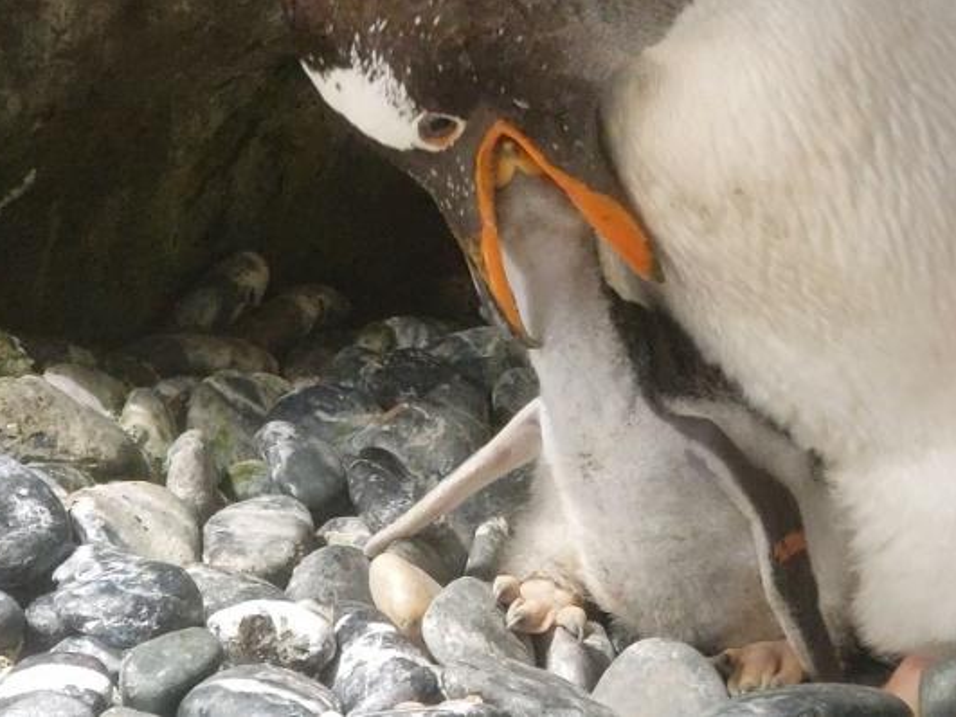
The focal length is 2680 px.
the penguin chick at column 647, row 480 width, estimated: 115 mm
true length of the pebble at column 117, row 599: 64 mm
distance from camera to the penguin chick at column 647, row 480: 1012 mm
